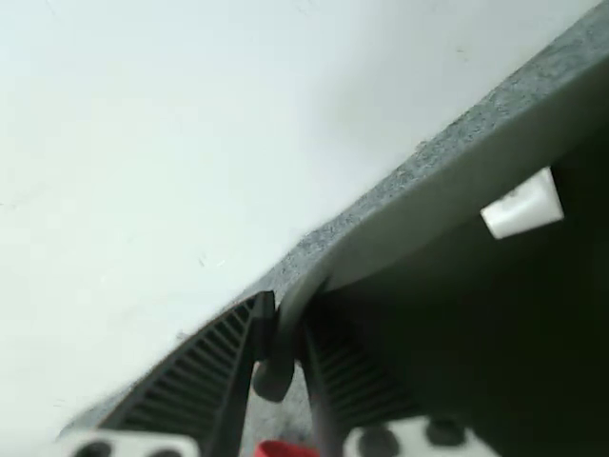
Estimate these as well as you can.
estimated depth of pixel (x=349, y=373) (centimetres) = 9.7
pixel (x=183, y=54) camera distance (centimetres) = 21.4
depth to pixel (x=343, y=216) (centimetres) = 31.5
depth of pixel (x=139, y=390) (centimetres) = 8.9
